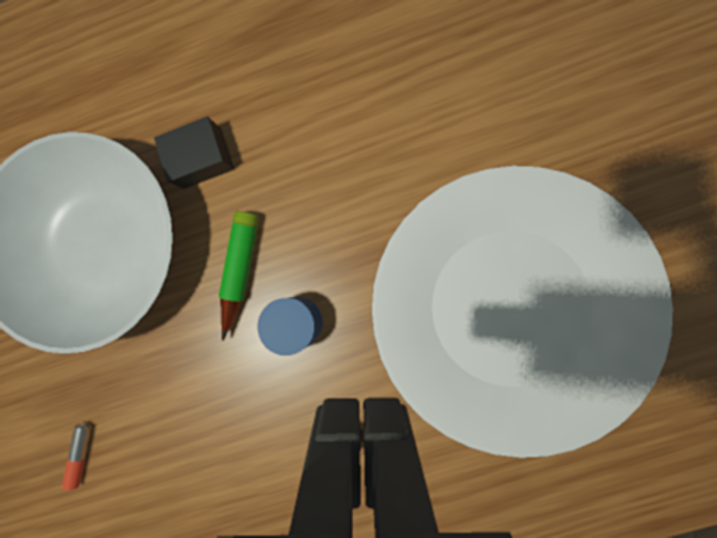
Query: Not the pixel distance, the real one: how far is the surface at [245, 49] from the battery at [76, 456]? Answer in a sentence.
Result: A string stretched from the surface at [245, 49] to the battery at [76, 456] would measure 31 cm.
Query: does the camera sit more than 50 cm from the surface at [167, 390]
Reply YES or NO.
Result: NO
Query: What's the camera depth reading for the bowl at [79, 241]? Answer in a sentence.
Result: In camera coordinates, the bowl at [79, 241] has a depth of 30 cm.
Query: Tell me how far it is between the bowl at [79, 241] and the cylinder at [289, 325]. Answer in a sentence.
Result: The segment joining the bowl at [79, 241] and the cylinder at [289, 325] has a length of 18 cm.
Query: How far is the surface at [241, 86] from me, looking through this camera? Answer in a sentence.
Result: The camera is separated from the surface at [241, 86] by 30 cm.
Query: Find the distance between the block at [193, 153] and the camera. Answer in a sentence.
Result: Seen from the camera, the block at [193, 153] lies at a depth of 28 cm.
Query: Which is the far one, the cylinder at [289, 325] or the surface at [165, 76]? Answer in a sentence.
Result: Between the surface at [165, 76] and the cylinder at [289, 325], the one that lies farther from the camera is the surface at [165, 76].
